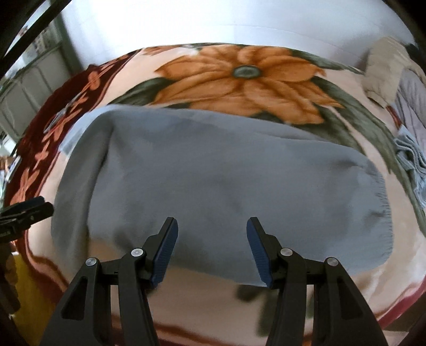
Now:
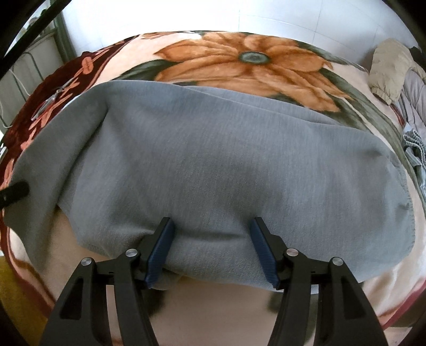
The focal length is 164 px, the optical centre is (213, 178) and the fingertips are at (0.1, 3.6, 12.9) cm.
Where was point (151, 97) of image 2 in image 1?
[149, 124]
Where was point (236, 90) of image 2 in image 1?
[222, 111]
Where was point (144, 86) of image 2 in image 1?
[143, 114]
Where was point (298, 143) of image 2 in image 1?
[271, 158]
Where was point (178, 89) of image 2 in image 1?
[170, 116]
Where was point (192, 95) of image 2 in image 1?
[182, 121]
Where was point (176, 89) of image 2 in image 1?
[168, 116]
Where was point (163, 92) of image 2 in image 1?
[158, 118]
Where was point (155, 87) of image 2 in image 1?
[152, 116]
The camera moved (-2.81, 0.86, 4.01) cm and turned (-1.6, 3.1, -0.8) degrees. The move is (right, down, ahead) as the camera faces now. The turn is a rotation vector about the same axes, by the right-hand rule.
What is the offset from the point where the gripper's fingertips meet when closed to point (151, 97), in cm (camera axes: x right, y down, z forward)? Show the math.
Match in image 1: (149, 124)
Lens distortion: too large to triangulate
Estimated depth ≈ 15.4 cm
Right of the camera ≈ -6.8 cm
Down from the camera ≈ -8.8 cm
Offset = (right, down, depth) - fingertips = (-6.8, -8.8, 15.4) - (0.1, 3.6, 12.9) = (-6.9, -12.4, 2.5) cm
Between the fingers? no
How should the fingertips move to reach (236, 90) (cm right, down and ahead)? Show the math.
Match in image 1: (222, 111)
Lens distortion: too large to triangulate
Estimated depth ≈ 20.6 cm
Right of the camera ≈ 3.3 cm
Down from the camera ≈ -12.4 cm
Offset = (right, down, depth) - fingertips = (3.3, -12.4, 20.6) - (0.1, 3.6, 12.9) = (3.2, -16.0, 7.7) cm
Between the fingers? no
